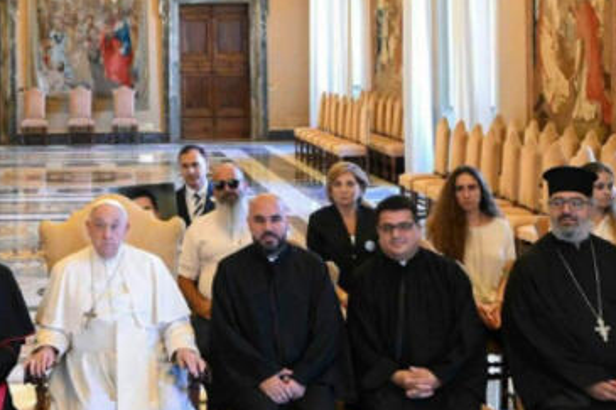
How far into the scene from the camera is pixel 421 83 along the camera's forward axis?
1657cm

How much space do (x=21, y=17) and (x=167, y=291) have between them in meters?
20.8

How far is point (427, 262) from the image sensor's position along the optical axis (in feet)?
18.2

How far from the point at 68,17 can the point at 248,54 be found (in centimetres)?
373

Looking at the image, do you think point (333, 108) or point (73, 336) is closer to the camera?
point (73, 336)

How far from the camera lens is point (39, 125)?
24660 millimetres

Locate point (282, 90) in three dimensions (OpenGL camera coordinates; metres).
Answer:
(-0.53, 2.32, -26.30)

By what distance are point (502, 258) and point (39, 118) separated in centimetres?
1916

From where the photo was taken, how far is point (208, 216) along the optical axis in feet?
22.1

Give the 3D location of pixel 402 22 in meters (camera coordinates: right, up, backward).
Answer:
(1.23, 2.42, -17.50)

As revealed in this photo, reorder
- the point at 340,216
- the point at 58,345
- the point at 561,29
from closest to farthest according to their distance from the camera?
the point at 58,345, the point at 340,216, the point at 561,29

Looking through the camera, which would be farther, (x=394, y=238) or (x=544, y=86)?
(x=544, y=86)

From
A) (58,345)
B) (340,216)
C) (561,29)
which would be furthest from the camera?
(561,29)

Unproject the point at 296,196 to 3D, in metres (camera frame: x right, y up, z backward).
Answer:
(-0.16, 0.11, -16.55)

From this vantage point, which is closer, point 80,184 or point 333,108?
point 80,184

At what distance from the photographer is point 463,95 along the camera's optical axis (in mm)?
14602

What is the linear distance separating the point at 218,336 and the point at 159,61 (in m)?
20.9

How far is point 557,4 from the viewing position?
40.6 feet

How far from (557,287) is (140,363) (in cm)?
176

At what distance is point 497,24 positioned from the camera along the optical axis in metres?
14.3

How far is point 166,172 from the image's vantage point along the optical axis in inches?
755

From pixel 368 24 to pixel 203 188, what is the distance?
1218cm

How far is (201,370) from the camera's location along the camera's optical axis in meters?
5.06
